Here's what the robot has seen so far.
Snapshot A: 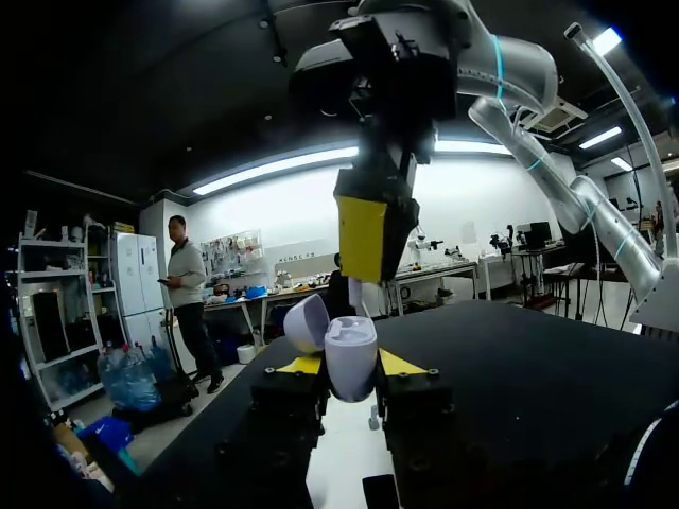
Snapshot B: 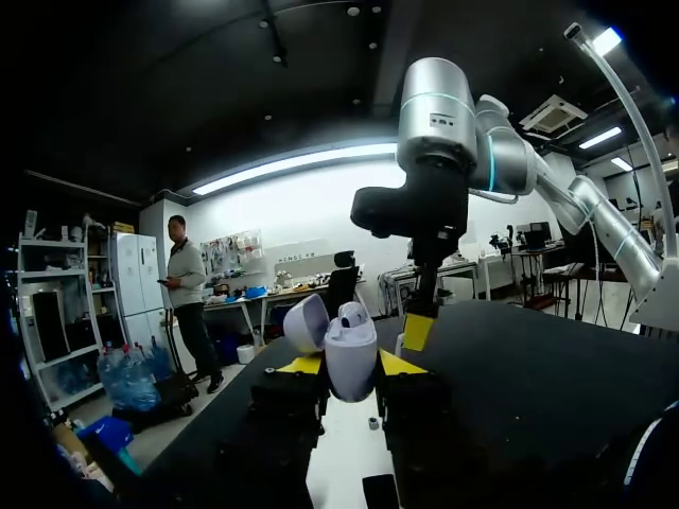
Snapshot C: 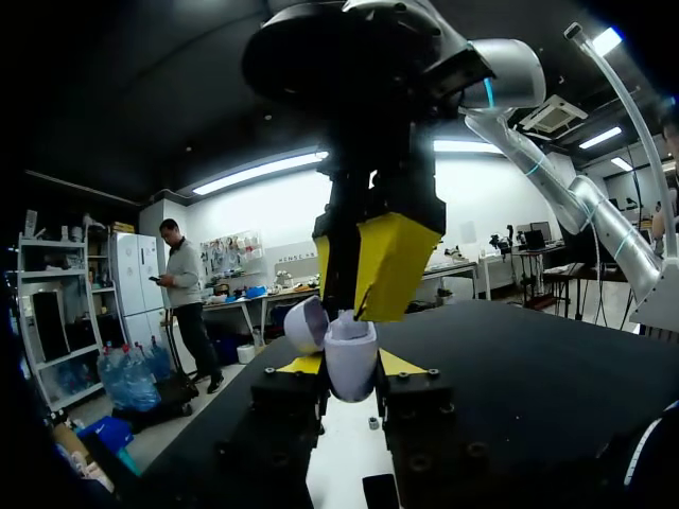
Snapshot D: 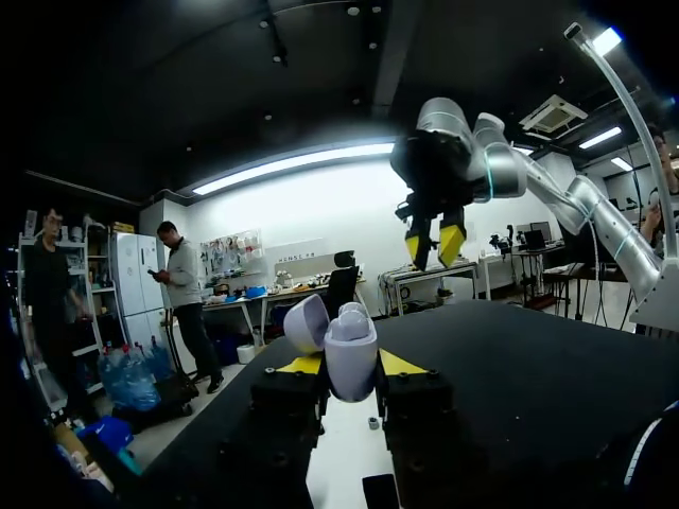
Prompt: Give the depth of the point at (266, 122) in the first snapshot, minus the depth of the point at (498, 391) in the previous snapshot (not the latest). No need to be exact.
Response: 2.4 meters.

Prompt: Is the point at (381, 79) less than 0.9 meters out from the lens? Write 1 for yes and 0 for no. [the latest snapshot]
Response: 0

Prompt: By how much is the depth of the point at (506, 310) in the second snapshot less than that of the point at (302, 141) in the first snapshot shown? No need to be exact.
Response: 2.3 meters.

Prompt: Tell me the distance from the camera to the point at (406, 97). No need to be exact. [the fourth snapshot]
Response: Around 2.5 meters.

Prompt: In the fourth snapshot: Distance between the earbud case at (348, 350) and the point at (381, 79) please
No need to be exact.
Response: Around 2.9 meters.

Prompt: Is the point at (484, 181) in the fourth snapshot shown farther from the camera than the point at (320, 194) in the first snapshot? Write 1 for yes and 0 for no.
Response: 0

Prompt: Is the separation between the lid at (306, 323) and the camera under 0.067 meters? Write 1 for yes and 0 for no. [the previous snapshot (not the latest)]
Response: 0

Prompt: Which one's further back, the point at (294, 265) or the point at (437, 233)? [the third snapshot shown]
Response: The point at (294, 265).

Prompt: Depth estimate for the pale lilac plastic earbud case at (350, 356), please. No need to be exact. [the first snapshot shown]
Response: Around 0.1 meters.

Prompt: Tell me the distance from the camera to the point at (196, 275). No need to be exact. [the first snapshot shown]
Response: Around 1.6 meters.

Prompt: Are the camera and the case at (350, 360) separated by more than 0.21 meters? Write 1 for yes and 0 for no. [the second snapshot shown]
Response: 0

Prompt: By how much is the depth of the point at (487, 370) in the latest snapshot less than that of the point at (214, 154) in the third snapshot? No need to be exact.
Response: 2.4 meters.

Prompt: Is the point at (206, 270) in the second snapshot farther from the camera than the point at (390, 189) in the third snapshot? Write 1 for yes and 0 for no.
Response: 1

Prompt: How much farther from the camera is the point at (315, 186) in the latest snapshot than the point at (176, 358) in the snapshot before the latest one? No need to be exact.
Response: 1.9 meters.

